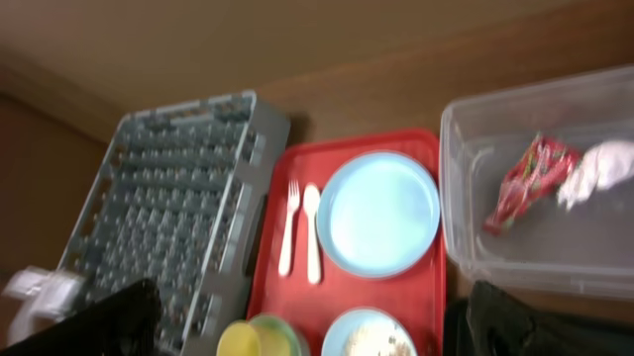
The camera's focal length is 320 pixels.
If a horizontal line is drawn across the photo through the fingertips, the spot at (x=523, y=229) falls above it.
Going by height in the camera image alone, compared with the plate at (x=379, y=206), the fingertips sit lower.
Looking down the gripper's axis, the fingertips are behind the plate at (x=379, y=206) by 13.5in.
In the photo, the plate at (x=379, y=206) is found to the right of the gripper.
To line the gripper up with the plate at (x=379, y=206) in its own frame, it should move 3.7in to the right and 6.5in down.
